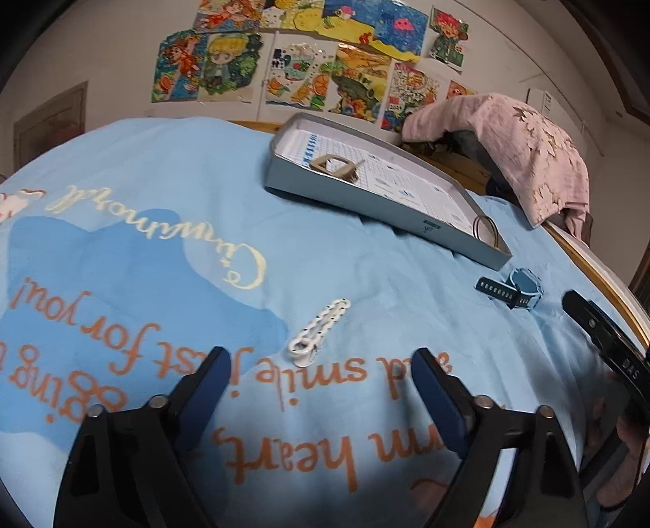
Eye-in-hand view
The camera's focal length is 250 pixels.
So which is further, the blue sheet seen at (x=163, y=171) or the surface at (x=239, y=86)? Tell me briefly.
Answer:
The surface at (x=239, y=86).
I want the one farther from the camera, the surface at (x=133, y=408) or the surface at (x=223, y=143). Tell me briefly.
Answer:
The surface at (x=223, y=143).
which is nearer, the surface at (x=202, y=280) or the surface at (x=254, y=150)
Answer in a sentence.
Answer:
The surface at (x=202, y=280) is closer to the camera.
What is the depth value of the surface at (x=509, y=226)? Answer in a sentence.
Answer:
The camera is 39 cm from the surface at (x=509, y=226).
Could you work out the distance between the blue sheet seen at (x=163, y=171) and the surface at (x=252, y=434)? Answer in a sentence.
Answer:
That's roughly 23 cm.
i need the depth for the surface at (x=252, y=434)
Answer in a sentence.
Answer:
The camera is 9 cm from the surface at (x=252, y=434).
